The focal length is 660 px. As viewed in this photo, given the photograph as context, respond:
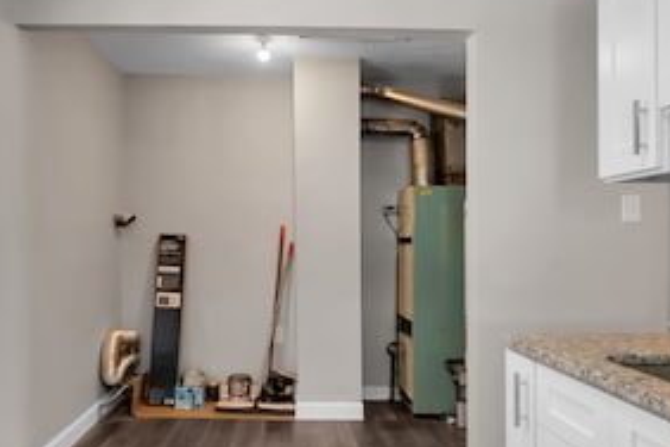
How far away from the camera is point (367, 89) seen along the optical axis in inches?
193

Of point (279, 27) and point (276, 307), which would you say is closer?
point (279, 27)

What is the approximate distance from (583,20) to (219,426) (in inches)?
124

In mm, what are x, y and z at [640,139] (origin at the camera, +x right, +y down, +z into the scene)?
(868, -232, 1945)

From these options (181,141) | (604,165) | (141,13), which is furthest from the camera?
(181,141)

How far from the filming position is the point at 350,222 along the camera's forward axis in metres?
4.53

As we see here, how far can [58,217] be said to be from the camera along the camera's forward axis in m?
3.66

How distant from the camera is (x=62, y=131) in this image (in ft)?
12.3

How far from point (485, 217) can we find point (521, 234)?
0.62ft

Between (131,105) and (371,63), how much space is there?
184cm

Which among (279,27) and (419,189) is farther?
(419,189)

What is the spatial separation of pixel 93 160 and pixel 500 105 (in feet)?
8.53

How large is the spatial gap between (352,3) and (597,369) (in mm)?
2225

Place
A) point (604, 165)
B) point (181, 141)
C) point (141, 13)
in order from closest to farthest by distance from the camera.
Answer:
point (604, 165), point (141, 13), point (181, 141)

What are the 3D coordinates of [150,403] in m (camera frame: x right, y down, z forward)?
(-1.33, 1.31, 4.66)

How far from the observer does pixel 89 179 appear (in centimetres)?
423

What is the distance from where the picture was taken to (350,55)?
457cm

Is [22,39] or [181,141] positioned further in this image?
[181,141]

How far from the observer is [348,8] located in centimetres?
320

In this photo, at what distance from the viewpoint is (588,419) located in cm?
153

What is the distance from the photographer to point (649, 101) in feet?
6.21

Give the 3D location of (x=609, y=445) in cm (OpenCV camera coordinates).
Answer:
(59, 48, 141)

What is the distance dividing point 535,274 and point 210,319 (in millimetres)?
2680
